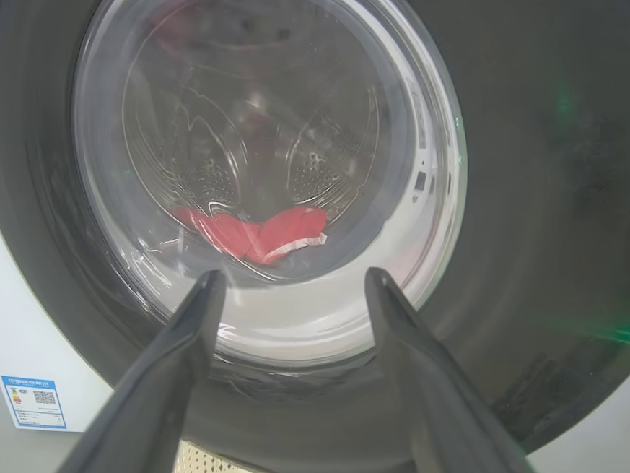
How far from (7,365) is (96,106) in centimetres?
35.8

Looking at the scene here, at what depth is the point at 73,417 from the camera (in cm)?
47.4

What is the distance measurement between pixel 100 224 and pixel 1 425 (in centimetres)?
41.1

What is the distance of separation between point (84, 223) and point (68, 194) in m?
0.031

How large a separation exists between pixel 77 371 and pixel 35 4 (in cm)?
41.2

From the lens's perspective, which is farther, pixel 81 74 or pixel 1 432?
pixel 1 432

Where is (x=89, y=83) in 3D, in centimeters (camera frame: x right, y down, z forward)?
(-20.1, -13.7, 29.2)

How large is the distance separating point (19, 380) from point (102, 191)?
303mm

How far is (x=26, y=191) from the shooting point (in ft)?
0.950

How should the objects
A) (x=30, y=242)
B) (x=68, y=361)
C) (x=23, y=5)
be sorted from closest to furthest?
(x=23, y=5), (x=30, y=242), (x=68, y=361)

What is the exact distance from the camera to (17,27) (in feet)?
0.748

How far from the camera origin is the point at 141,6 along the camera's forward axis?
271 mm

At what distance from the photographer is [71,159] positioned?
1.007 feet

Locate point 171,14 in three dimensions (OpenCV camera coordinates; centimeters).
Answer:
(-12.4, -19.2, 28.4)

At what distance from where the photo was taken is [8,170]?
0.273 meters

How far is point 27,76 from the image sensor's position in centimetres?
25.1

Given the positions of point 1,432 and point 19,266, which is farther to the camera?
point 1,432

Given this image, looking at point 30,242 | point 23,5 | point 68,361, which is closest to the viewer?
point 23,5

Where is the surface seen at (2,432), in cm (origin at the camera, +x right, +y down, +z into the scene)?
(-45.5, 28.8, 47.8)

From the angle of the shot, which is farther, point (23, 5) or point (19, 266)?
point (19, 266)

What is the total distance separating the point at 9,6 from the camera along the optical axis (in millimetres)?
218

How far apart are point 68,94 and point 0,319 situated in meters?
0.290

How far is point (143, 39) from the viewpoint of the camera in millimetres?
290
